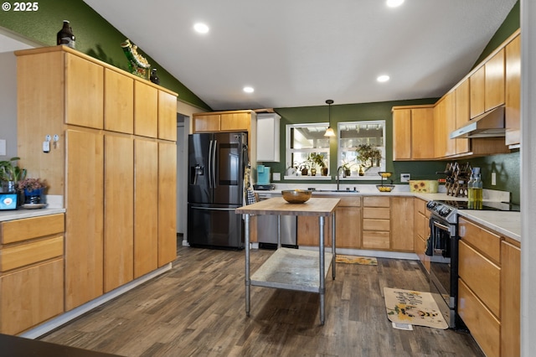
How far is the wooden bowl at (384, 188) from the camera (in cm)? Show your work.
Opposite edges: (376, 186), (394, 186)
Actual size ≈ 29.2 cm
Size in pixels = 394 − 376 = 18 px
Focal length ≈ 290 px
Depth = focal length × actual size / size in pixels = 290 × 29.2 / 18 = 470.4 cm
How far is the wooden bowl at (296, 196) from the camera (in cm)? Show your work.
Opposite edges: (282, 196), (311, 196)
Actual size ≈ 27.6 cm
Size in pixels = 311 − 282 = 29 px
Depth = focal length × actual size / size in pixels = 290 × 27.6 / 29 = 276.0 cm
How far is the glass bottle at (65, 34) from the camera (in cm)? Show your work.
Opposite edges: (65, 20), (66, 45)
Actual size ≈ 21.3 cm
Size in pixels = √((66 − 65)² + (45 − 20)²) = 25 px
Depth = focal length × actual size / size in pixels = 290 × 21.3 / 25 = 247.1 cm
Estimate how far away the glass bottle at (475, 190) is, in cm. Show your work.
Opposite edges: (475, 167), (475, 209)
Actual size ≈ 35.9 cm
Size in pixels = 209 − 167 = 42 px
Depth = focal length × actual size / size in pixels = 290 × 35.9 / 42 = 247.9 cm
